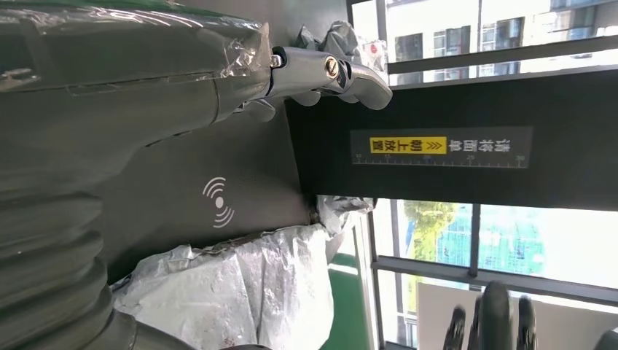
lens-to-point at (135, 273) distance - 24.4 centimeters
